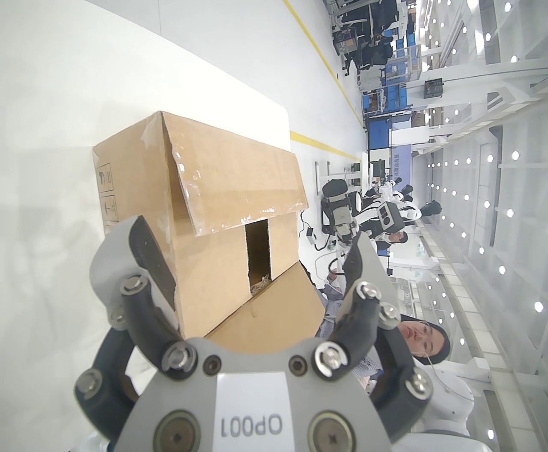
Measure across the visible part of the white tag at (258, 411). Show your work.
True size: about 1.8 cm
Endpoints: (215, 411), (290, 411)
Size in pixels = 290 - 215 = 75 px
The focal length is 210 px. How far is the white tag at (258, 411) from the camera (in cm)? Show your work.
Distance from the camera = focal length * true size / size in pixels = 210 * 1.8 / 75 = 5.0 cm
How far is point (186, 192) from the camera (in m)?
0.18
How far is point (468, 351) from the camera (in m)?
4.54
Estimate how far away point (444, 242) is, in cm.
636.0
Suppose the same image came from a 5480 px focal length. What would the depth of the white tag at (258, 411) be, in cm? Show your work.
Distance from the camera = focal length * true size / size in pixels = 5480 * 1.8 / 75 = 131.5 cm
